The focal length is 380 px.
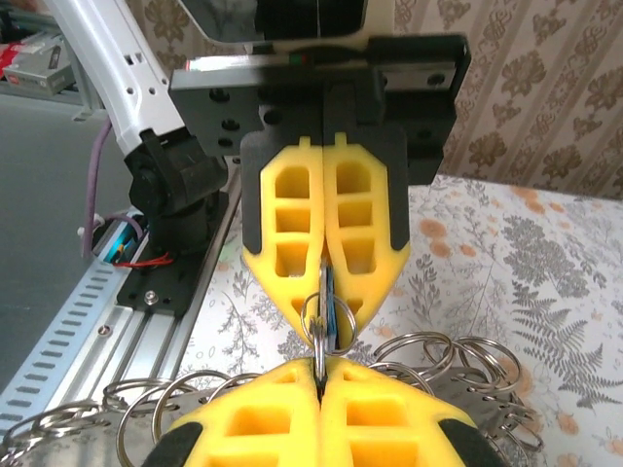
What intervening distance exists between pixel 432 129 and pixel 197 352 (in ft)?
0.996

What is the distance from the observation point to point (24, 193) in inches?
19.08

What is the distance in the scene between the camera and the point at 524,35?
56.3 centimetres

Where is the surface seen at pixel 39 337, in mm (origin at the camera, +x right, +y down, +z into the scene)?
(-254, 96, 348)

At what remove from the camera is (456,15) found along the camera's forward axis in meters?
0.552

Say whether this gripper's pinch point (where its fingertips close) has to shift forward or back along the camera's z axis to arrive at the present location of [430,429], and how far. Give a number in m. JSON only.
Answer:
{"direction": "back", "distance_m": 0.033}

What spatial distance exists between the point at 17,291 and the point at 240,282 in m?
0.223

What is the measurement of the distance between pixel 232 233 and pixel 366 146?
37.9cm

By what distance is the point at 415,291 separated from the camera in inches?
17.43

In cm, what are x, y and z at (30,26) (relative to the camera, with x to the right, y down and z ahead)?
(-64.1, -46.7, 85.1)

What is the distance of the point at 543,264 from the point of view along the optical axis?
50.5 cm

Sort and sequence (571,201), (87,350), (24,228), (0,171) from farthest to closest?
1. (571,201)
2. (0,171)
3. (24,228)
4. (87,350)

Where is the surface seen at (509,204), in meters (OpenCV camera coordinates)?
(0.310, -0.045, 0.600)

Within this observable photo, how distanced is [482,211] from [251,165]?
53.4 cm

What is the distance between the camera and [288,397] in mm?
71

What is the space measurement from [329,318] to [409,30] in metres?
0.586

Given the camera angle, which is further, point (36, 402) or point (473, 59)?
point (473, 59)

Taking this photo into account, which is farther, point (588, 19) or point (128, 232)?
point (588, 19)

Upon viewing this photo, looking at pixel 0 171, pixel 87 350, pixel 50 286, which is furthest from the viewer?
pixel 0 171

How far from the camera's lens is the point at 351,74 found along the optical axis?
0.121 meters

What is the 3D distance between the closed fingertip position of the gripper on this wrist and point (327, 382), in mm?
18

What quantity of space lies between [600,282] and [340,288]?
526 mm

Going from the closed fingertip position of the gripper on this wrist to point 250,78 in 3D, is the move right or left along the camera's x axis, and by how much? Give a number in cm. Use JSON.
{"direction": "left", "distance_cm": 2.2}

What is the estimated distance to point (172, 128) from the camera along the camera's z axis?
1.135 ft

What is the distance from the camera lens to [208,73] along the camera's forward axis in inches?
4.93

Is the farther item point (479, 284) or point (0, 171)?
point (0, 171)

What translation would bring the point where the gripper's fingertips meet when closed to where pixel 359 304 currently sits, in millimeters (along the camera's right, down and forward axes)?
(13, -14, 23)
